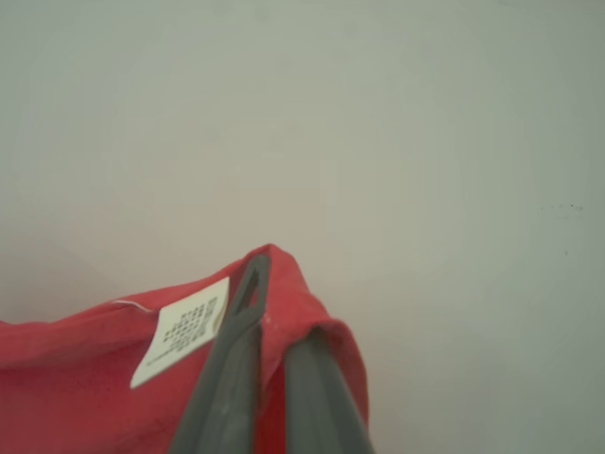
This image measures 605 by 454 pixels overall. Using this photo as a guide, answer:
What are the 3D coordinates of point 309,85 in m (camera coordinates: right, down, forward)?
(0.005, -0.102, 0.247)

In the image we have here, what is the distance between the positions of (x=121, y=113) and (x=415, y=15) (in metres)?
0.233

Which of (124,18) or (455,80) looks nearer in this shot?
(455,80)

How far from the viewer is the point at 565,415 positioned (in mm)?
204

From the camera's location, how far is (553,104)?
0.727 ft

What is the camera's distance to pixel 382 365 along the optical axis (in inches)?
10.16

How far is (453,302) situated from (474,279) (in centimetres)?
2.1

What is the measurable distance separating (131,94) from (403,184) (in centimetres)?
21.9

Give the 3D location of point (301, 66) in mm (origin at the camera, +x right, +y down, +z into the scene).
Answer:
(-1, -118, 252)

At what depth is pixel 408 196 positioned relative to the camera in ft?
0.744

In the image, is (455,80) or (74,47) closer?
(455,80)

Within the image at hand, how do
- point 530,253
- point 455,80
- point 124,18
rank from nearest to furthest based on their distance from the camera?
point 530,253
point 455,80
point 124,18

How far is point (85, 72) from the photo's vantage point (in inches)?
11.12

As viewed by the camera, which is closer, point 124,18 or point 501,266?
point 501,266

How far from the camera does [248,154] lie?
26.0cm

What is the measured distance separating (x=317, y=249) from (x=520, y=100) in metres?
0.165

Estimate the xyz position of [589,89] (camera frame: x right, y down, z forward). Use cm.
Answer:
(18.5, -8.9, 22.1)

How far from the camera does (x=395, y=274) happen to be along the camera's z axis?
0.226m

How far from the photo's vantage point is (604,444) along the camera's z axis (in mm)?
212

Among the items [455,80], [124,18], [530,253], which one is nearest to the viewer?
[530,253]

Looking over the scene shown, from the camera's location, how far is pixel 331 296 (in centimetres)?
23.6

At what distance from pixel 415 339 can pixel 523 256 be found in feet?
0.293

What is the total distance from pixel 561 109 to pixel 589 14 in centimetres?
6.3
